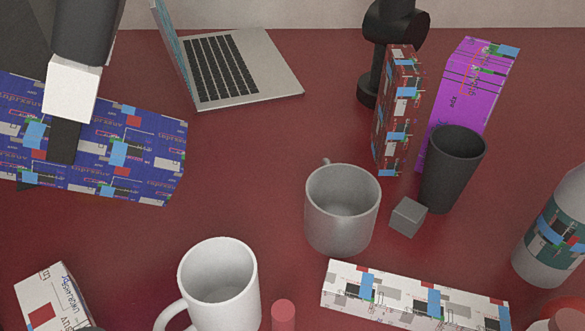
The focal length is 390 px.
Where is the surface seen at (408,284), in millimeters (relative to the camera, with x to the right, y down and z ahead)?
(125, 128, 416)

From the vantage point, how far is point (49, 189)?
22.15 inches

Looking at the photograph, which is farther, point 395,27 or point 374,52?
point 374,52

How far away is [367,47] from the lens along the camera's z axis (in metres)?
0.90

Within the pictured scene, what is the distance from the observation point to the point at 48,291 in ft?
1.32

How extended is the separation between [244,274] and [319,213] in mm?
106

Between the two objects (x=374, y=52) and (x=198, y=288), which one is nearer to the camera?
(x=198, y=288)

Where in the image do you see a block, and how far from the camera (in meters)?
(408, 216), 0.489 meters

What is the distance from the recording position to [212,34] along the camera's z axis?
916mm

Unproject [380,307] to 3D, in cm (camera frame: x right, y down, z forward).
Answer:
(9.1, 14.8, 40.3)

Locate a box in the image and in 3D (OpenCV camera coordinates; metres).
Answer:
[410,301], at (0.122, 0.141, 0.401)

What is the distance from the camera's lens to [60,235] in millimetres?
504

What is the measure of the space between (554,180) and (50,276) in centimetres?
68.4

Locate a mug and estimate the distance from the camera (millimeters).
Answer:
(340, 199), 538 millimeters

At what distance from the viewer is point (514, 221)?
527 millimetres

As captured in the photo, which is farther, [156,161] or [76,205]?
[76,205]

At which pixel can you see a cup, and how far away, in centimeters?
[447,168], 46.9 centimeters

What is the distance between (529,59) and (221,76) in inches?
26.63

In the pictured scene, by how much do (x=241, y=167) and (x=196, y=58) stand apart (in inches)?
13.80

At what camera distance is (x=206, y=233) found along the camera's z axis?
20.02 inches

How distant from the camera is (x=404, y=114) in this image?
51.1cm
